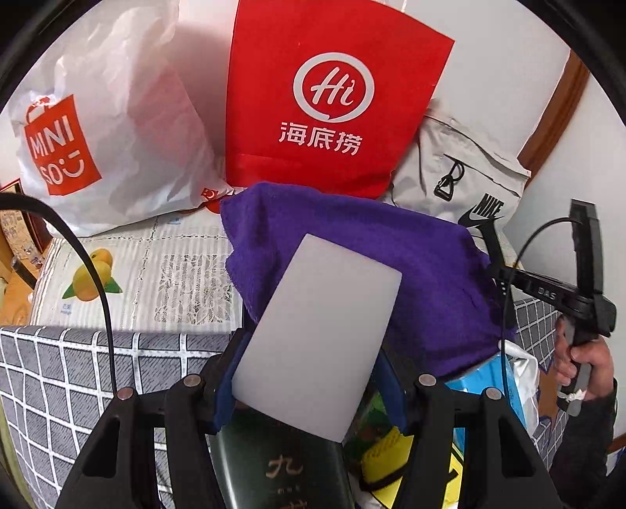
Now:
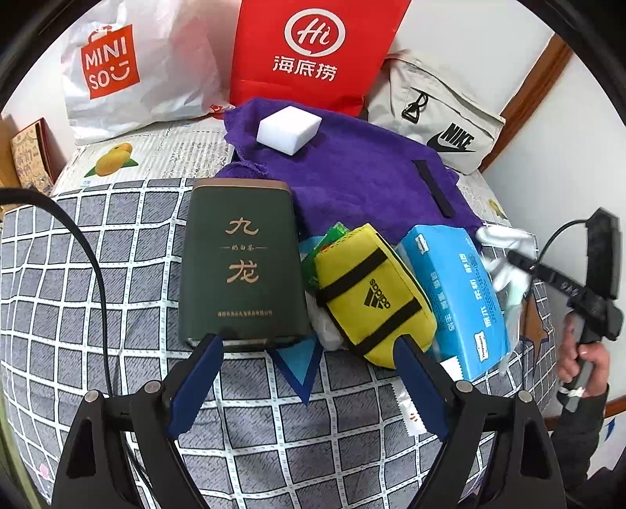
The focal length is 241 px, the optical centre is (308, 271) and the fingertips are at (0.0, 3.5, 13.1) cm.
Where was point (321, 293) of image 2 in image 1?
[367, 485]
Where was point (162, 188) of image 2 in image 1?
[158, 352]
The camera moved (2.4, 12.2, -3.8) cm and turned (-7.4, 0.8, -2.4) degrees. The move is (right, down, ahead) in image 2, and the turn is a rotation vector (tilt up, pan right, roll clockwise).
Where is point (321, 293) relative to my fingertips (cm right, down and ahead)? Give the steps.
Same point in image 1: (367, 485)
Lens distortion: too large to triangulate
Depth by eye ≈ 17.6 cm
Right of the camera = (x - centre x) · depth / focal length = (321 - 308) · 17.6 / 241 = 0.9 cm
Down from the camera = (y - centre y) · depth / focal length = (293 - 271) · 17.6 / 241 = 1.6 cm
From the fingertips = (right, down, depth) - fingertips = (0.9, 1.6, 17.6) - (0.0, 3.5, 13.1) = (0.9, -1.9, 4.5) cm
If I closed now, would that point be between the fingertips? no
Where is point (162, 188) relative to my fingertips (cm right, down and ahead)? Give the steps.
Same point in image 1: (158, 352)
Lens distortion: too large to triangulate
Depth by eye ≈ 19.9 cm
Right of the camera ≈ -14.7 cm
Down from the camera ≈ -8.4 cm
From the fingertips = (right, down, depth) - fingertips = (-14.7, -8.4, 19.9) - (0.0, 3.5, 13.1) = (-14.7, -11.9, 6.8) cm
If I closed now, would that point be between the fingertips? no
